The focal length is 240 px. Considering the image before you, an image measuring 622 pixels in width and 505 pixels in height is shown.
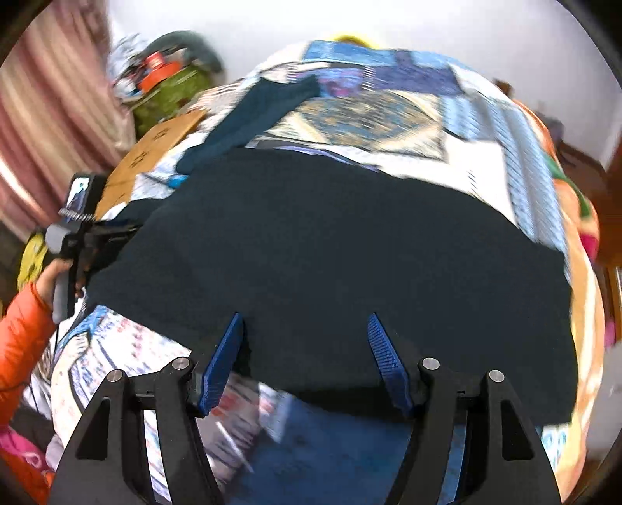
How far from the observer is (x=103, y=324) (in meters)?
0.15

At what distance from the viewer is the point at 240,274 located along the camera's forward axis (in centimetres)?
15.4

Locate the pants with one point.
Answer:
(331, 241)

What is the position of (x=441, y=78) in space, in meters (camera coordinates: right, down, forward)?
(0.278, -0.362, 0.323)

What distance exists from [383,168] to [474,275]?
0.520 feet

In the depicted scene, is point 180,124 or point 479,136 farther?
point 180,124

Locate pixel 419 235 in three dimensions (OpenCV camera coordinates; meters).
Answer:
(0.082, -0.016, 0.155)

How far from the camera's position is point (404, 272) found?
0.14m

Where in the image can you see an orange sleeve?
(23, 330)

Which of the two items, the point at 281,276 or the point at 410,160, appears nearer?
the point at 281,276

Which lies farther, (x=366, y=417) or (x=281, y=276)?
(x=281, y=276)

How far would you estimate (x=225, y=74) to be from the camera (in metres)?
1.29

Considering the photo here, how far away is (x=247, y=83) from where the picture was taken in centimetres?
55.9

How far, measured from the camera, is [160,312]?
5.61 inches

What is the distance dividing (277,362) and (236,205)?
135 millimetres

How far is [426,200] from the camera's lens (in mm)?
175

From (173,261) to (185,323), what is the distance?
0.199 feet

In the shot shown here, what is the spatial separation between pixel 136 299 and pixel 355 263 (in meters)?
0.16

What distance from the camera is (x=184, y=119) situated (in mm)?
685
